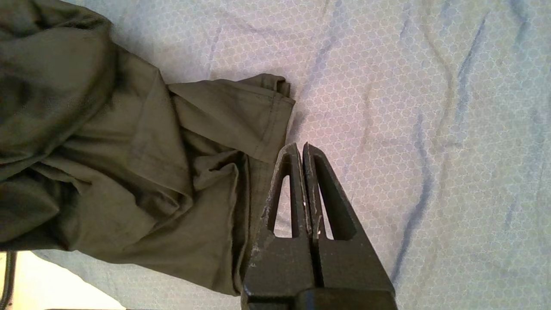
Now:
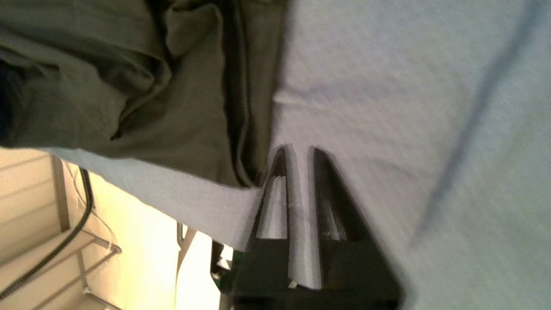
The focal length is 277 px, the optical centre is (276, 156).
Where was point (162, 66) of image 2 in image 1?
[187, 198]
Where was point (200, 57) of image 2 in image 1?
[215, 192]
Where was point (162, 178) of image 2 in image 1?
[158, 283]
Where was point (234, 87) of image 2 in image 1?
[238, 215]
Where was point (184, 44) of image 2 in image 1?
[207, 185]
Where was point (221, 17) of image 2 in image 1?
[238, 171]
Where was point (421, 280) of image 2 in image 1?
out of view
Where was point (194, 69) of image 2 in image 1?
[209, 199]
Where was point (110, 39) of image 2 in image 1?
[155, 179]
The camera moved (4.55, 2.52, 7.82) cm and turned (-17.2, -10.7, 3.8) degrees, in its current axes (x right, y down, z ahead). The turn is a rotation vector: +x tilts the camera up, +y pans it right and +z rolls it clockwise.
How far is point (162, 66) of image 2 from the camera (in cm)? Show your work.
Match in image 1: (187, 198)
Lens distortion: small
Corrected for the turn = (187, 198) rotated by (17.2, 10.7, -3.8) degrees = (242, 118)
Shift in x = 242 - 162 = 80 px
Pixels from centre = 242 - 276 = -34 px
Depth = (focal length * move right - pixels from centre * move ahead) / shift = (277 * 4.55 - (-34) * 7.82) / 80 = (1260.35 - (-265.88)) / 80 = 1526.23 / 80 = 19.1 cm
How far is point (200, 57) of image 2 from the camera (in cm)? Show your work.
Match in image 1: (215, 192)
Lens distortion: small
Corrected for the turn = (215, 192) rotated by (17.2, 10.7, -3.8) degrees = (268, 110)
Shift in x = 268 - 200 = 68 px
Pixels from centre = 268 - 276 = -8 px
Depth = (focal length * move right - pixels from centre * move ahead) / shift = (277 * 4.55 - (-8) * 7.82) / 68 = (1260.35 - (-62.56)) / 68 = 1322.91 / 68 = 19.5 cm
